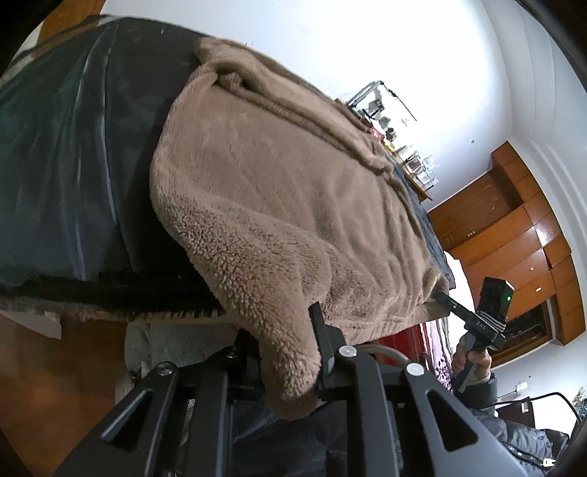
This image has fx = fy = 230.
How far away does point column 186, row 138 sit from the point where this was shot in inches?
5.7 in
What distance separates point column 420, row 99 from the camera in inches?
60.3 in
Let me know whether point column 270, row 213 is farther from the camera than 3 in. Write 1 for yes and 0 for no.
1
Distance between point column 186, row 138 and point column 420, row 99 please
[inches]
91.4 in
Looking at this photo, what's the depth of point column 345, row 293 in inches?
6.8 in
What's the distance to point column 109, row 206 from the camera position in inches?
3.8 in
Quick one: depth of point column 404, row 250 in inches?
11.6 in
